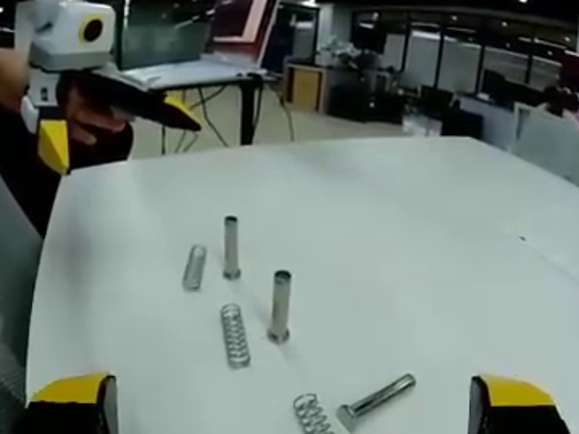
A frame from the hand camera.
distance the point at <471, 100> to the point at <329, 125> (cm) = 202.2
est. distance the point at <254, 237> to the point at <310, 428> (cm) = 23.0
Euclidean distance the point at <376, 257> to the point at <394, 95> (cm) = 535.0
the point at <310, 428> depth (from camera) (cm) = 17.7
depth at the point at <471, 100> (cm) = 398.8
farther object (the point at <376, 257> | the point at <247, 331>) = point at <376, 257>
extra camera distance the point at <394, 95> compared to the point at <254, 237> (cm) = 469.0
